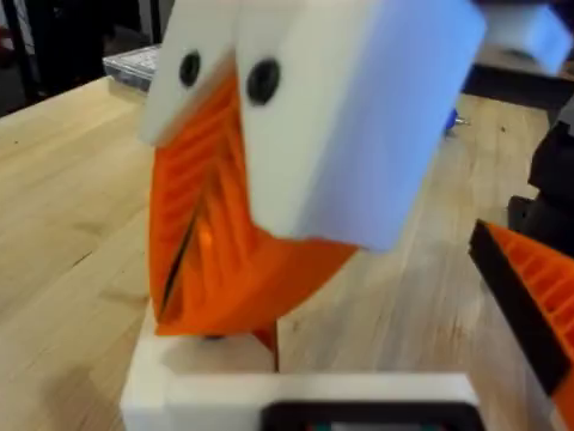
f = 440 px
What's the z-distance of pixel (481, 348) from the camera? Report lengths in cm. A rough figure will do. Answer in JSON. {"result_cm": 37}
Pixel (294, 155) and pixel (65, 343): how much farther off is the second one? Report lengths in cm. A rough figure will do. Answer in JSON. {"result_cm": 24}
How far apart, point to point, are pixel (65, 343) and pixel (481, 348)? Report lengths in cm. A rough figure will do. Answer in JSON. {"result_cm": 34}
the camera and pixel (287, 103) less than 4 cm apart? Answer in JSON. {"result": false}
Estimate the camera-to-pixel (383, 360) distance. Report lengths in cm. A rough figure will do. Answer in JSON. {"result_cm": 35}
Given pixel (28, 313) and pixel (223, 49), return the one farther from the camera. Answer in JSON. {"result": "pixel (28, 313)"}
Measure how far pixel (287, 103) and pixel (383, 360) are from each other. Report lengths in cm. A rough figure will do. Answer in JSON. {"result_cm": 30}
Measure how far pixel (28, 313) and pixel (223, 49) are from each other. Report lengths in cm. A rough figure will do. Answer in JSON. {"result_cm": 32}
